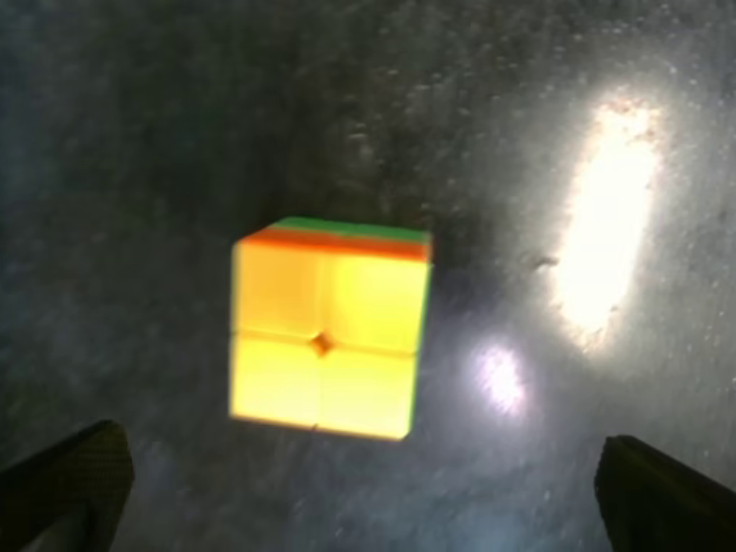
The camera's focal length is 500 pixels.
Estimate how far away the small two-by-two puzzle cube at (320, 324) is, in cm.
14.1
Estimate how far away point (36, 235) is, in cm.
19.5
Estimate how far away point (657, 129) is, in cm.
16.0
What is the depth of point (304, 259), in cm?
13.5
